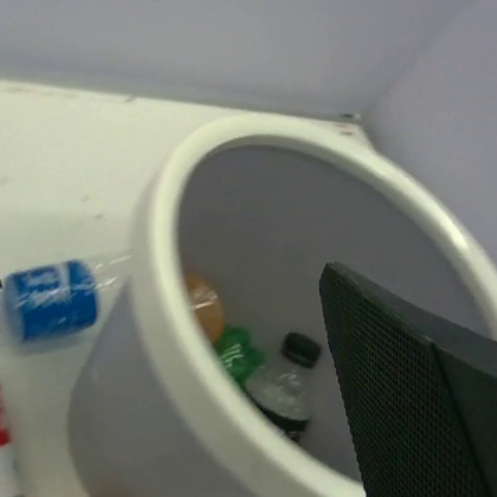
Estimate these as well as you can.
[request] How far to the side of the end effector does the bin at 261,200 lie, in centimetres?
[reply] 6.8 centimetres to the right
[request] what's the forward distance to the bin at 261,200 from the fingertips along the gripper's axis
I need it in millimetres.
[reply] around 194 millimetres
